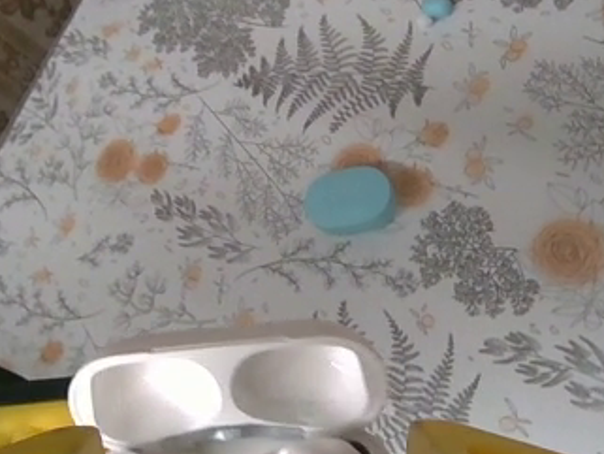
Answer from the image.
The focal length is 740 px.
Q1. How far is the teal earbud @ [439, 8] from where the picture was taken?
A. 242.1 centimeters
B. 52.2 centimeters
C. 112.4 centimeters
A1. B

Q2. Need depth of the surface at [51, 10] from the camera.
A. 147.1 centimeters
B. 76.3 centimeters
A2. B

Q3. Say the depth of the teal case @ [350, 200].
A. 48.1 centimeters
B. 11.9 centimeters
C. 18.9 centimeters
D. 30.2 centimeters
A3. A

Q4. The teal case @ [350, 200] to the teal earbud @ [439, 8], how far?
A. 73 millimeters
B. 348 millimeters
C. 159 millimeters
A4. C

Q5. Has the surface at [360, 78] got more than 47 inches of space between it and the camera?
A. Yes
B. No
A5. B

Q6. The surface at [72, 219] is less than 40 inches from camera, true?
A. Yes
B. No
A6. A

